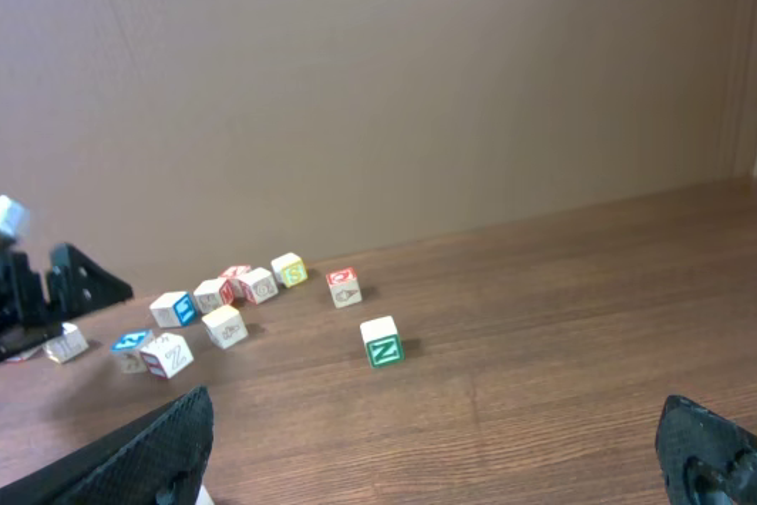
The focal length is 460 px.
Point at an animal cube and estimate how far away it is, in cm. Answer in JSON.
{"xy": [165, 354], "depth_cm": 43.5}
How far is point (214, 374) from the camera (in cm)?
43.5
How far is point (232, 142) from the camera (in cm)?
55.8
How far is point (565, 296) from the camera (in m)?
0.459
